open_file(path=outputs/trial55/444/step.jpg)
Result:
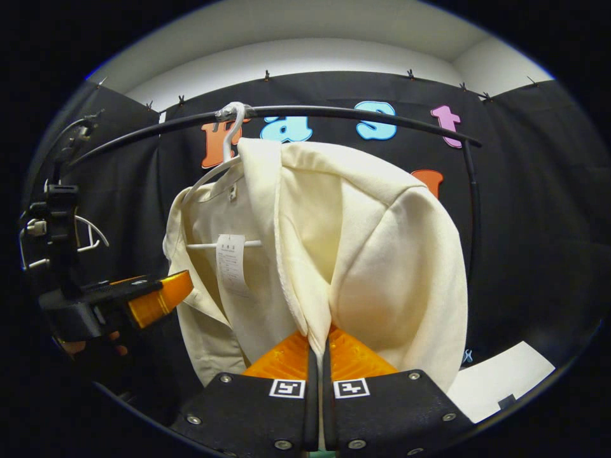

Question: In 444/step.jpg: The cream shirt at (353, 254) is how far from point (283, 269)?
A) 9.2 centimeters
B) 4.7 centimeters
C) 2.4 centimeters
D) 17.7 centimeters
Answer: B)

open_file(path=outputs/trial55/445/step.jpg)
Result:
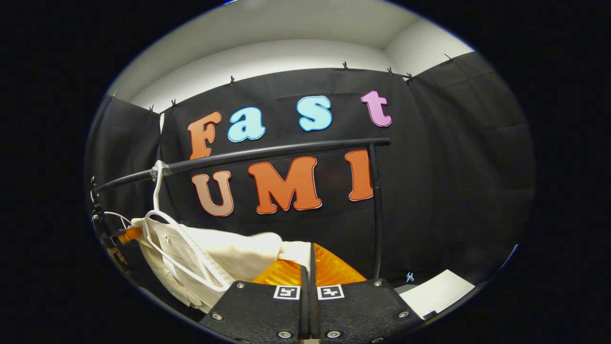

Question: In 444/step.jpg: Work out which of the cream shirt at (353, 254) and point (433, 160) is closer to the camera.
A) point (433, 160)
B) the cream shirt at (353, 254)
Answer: B)

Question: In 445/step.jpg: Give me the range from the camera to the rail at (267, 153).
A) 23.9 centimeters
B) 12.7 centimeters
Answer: A)

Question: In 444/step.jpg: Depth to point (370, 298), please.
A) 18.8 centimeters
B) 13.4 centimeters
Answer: B)

